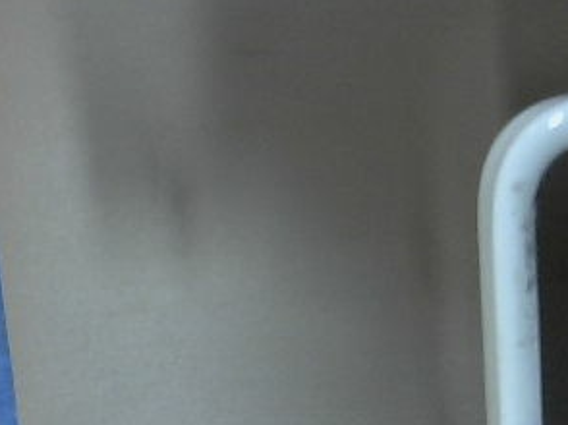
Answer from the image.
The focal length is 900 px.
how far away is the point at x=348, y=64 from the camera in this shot I'd say 11.7 in.
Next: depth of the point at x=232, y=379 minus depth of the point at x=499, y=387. That's about 6.0 in.
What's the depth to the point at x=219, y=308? About 12.0 in.
